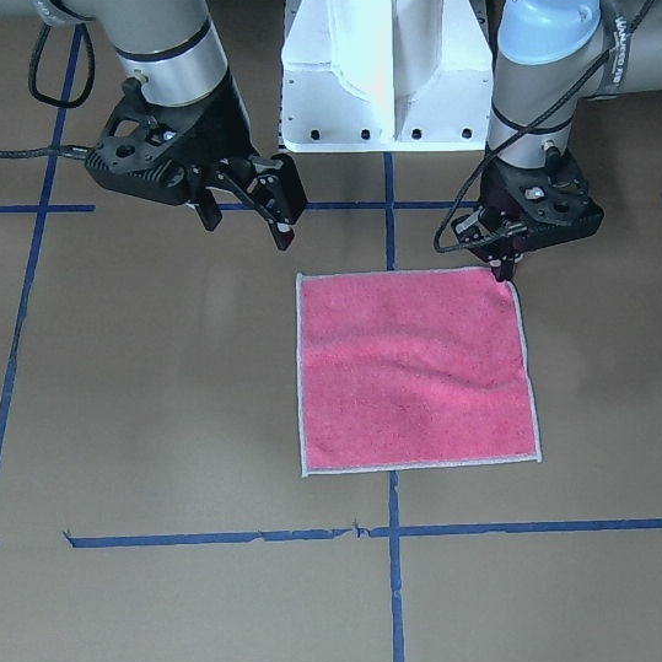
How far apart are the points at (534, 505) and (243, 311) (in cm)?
38.1
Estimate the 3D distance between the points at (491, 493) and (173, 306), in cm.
40.4
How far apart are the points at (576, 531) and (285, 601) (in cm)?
29.1
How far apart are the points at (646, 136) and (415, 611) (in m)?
0.658
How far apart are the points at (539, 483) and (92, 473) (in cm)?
44.7
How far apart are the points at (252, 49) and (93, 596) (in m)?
0.708
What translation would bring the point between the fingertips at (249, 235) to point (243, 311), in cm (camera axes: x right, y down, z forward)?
-3.4, 5.7, 11.3
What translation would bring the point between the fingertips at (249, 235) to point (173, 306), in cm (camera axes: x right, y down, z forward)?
-11.0, 5.2, 11.1
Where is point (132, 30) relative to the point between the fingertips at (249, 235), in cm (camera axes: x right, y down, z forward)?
-2.8, -9.1, -22.5
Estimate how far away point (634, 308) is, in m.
0.959
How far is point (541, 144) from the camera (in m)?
0.755
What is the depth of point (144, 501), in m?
0.840
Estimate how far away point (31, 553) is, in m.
0.812
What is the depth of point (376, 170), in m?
1.015
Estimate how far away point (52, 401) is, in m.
0.876
